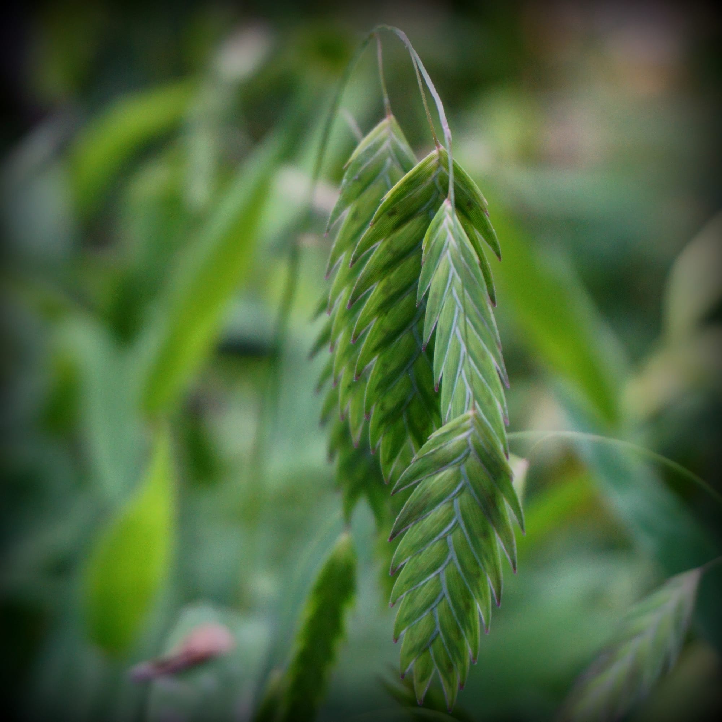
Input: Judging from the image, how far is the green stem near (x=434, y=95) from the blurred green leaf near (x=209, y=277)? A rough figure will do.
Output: Around 9 cm
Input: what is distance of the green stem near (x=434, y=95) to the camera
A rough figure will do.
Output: Around 8 cm
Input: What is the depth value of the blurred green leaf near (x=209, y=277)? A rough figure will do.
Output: Around 16 cm
